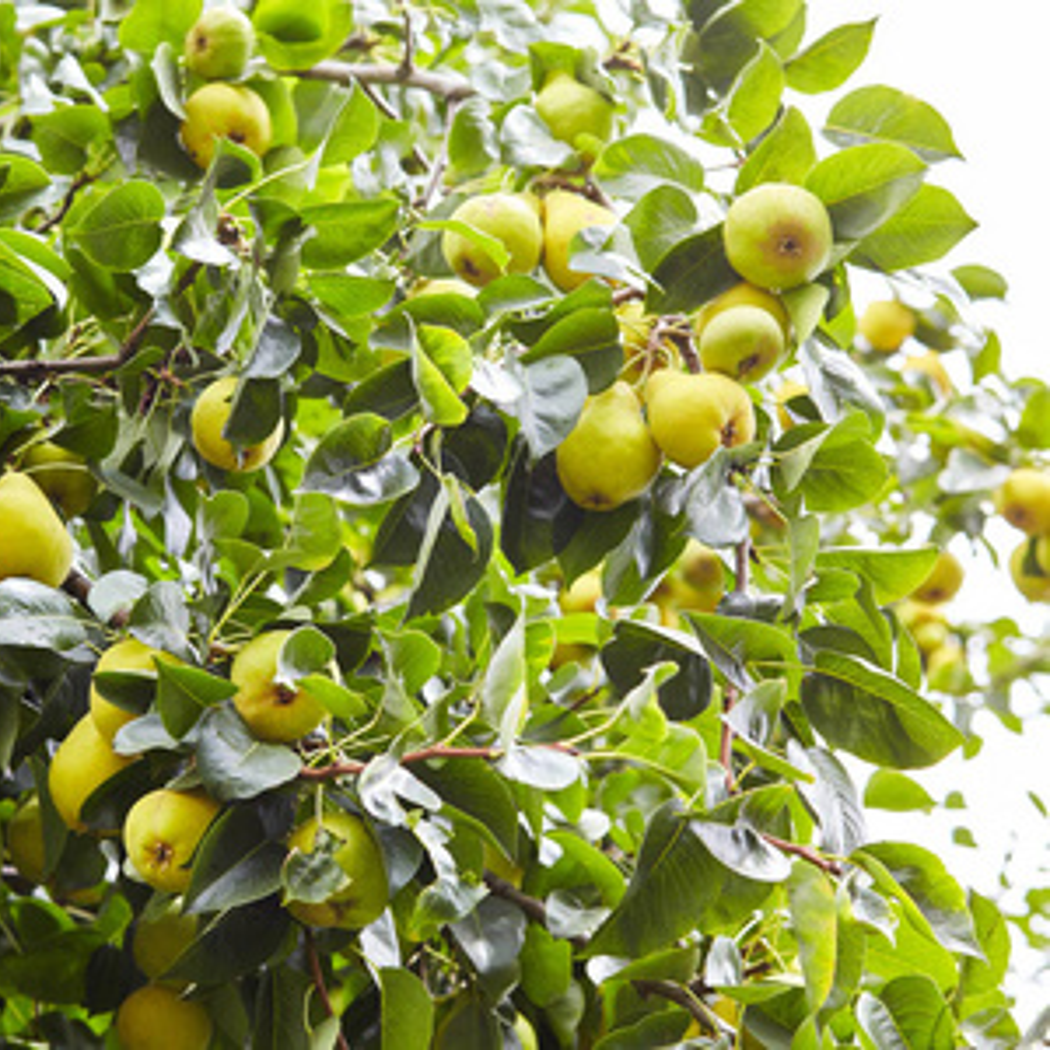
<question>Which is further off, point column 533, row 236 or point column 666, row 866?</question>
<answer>point column 533, row 236</answer>
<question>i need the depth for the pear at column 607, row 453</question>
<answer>4.2 feet</answer>
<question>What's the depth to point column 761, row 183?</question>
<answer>4.2 feet</answer>
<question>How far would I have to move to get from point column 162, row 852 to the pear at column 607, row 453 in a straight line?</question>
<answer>1.1 feet</answer>
